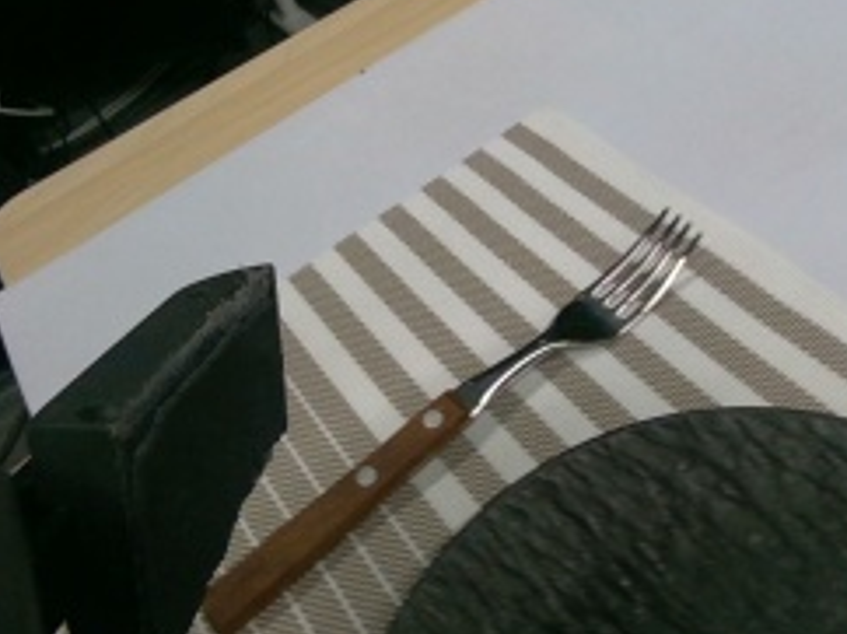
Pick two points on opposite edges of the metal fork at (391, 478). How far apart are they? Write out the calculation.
Physical size ~ 21.2 cm
Edges: (211, 626), (694, 231)
Size in pixels = sqrt((694 - 211)**2 + (626 - 231)**2) = 624 px
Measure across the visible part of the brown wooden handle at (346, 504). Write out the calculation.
Physical size ~ 9.9 cm
Edges: (208, 621), (463, 408)
Size in pixels = sqrt((463 - 208)**2 + (621 - 408)**2) = 332 px
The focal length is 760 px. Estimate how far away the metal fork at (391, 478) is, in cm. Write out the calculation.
Distance = focal length * physical size / size in pixels = 760 * 21.2 / 624 = 25.8 cm
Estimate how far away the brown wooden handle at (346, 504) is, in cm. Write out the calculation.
Distance = focal length * physical size / size in pixels = 760 * 9.9 / 332 = 22.7 cm
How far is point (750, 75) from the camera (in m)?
0.347
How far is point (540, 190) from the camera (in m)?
0.325
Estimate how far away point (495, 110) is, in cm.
36.4
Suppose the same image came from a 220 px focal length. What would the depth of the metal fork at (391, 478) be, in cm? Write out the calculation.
Distance = focal length * physical size / size in pixels = 220 * 21.2 / 624 = 7.5 cm
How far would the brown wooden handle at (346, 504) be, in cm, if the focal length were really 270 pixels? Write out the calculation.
Distance = focal length * physical size / size in pixels = 270 * 9.9 / 332 = 8.1 cm
